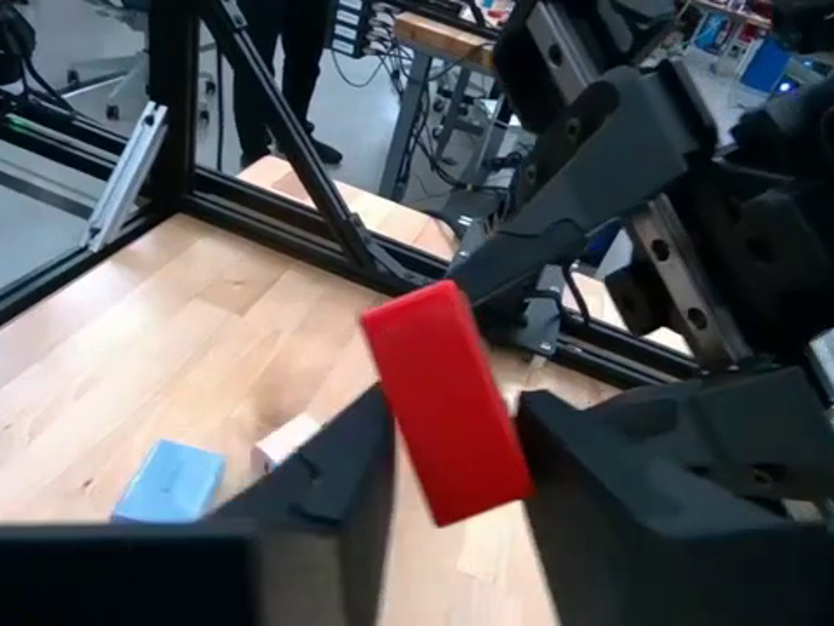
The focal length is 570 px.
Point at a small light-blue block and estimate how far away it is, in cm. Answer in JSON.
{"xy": [172, 487], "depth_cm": 32.9}
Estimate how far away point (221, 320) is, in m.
0.488
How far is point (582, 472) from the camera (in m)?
0.073
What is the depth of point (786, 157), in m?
0.130
